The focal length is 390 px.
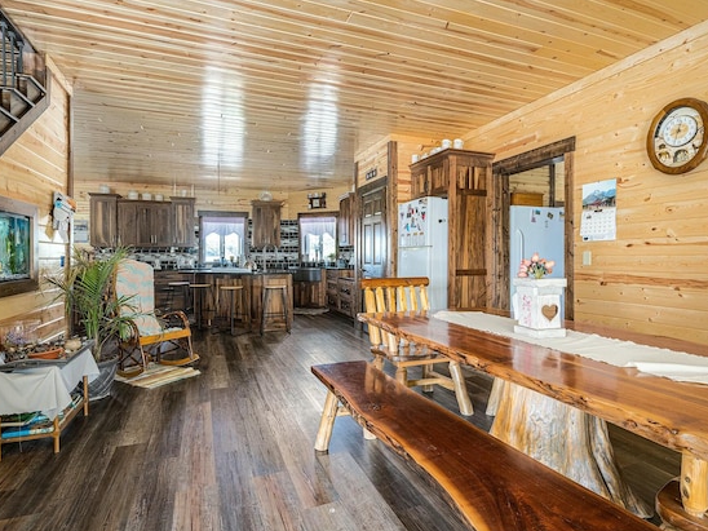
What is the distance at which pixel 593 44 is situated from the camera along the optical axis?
3006 mm

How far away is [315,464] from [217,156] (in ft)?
18.2

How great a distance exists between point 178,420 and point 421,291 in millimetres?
2074

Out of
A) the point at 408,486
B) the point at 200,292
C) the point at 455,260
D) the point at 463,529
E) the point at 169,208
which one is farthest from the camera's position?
the point at 169,208

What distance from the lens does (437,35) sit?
2895 millimetres

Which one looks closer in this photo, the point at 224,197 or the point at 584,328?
the point at 584,328

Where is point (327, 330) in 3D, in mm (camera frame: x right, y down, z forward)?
(-429, 1049, 6302)

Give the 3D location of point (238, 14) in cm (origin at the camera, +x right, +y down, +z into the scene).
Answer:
(-79, -171, 263)

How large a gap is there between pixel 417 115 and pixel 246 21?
2397 mm

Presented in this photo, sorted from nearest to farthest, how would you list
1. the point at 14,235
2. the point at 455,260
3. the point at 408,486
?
the point at 408,486
the point at 14,235
the point at 455,260

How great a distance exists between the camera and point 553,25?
2.78 m

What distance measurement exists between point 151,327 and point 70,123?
83.2 inches

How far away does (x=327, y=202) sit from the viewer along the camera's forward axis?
918cm

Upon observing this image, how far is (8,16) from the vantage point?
255 centimetres

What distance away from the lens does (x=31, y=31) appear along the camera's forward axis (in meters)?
2.79

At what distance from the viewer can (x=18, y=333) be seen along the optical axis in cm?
256

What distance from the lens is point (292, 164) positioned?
6.95 m

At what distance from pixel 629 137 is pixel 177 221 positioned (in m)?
7.99

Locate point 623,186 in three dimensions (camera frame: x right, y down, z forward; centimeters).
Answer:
(223, -65, 319)

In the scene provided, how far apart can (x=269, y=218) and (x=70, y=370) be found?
666 centimetres

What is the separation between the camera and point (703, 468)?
1.07 meters

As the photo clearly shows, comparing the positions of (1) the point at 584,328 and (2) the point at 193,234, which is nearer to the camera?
(1) the point at 584,328

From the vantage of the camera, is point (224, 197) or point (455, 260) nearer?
point (455, 260)
